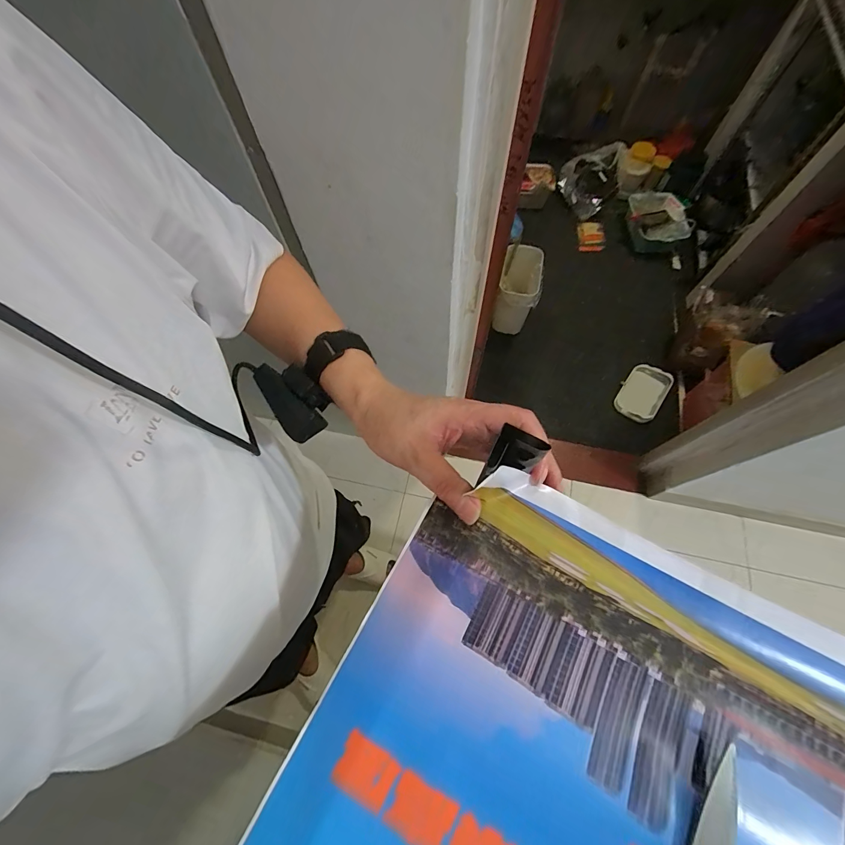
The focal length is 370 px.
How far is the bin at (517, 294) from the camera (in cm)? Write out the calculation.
Edges: (530, 245), (509, 335)
Real size ≈ 36.9 cm
Size in the image = √((530 - 509)² + (335 - 245)²) = 92 px
Distance from the camera = focal length × real size / size in the image = 370 × 36.9 / 92 = 148.4 cm
